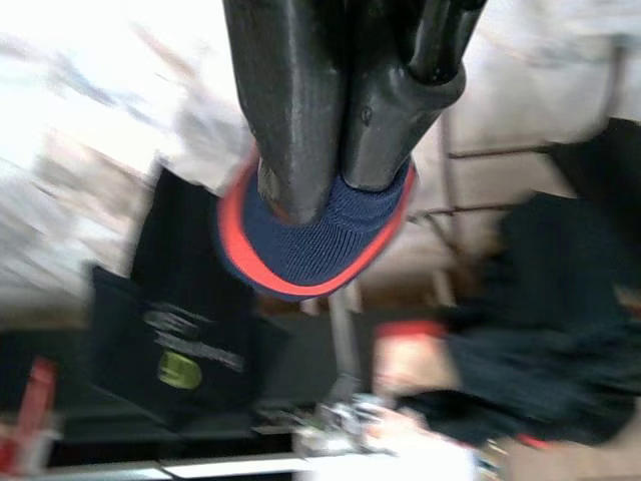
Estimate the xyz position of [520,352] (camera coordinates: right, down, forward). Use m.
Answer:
(0.199, 0.104, 0.397)

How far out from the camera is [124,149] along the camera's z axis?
1.10 m

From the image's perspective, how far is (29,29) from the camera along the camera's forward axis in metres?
0.82

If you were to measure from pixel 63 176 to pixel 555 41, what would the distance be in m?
1.37

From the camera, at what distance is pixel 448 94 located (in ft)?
0.23

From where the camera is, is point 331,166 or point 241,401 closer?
point 331,166

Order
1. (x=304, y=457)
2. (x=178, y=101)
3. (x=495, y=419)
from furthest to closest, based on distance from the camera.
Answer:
(x=178, y=101) → (x=304, y=457) → (x=495, y=419)

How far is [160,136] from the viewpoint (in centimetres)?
107.6

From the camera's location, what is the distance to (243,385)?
86.9 cm

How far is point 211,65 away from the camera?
911 millimetres

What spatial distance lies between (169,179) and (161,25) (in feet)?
1.07

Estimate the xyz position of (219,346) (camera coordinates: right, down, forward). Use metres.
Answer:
(-0.220, 0.211, 0.859)

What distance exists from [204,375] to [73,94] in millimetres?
738

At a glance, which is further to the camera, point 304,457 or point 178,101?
point 178,101

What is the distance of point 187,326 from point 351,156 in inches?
32.31

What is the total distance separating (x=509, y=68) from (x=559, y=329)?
828mm

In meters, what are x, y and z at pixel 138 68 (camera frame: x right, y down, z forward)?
(-0.420, -0.414, 0.903)

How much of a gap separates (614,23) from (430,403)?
0.93 meters

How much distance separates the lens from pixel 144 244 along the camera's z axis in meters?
0.82

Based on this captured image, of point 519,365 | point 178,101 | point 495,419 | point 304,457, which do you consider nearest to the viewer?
point 519,365

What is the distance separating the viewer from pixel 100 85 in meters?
0.93

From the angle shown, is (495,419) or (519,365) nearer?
(519,365)

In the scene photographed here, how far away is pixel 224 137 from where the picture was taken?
1096mm
